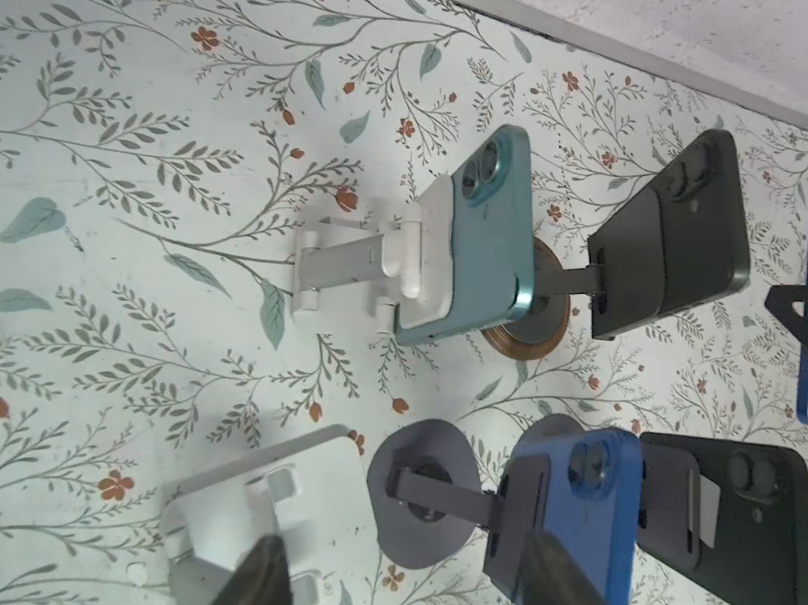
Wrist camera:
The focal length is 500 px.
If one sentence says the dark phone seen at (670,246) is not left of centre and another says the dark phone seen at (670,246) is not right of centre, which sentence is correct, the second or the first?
the first
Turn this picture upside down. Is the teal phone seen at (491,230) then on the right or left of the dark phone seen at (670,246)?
right
